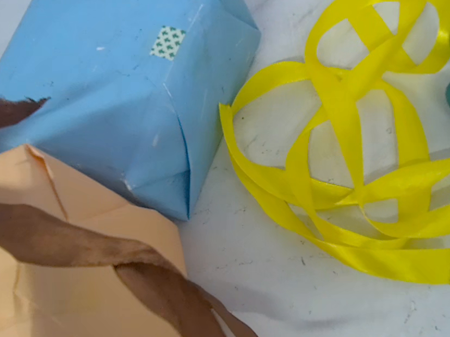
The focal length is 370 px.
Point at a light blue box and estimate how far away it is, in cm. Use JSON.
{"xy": [125, 122], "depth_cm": 19.6}
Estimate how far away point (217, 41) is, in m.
0.22
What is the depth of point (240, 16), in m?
0.24
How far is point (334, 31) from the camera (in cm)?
27.2
